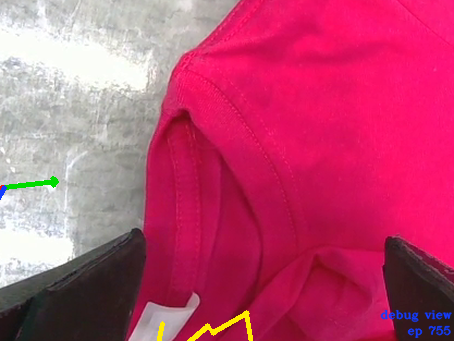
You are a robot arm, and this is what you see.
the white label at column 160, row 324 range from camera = 180 mm
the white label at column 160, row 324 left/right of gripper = Left
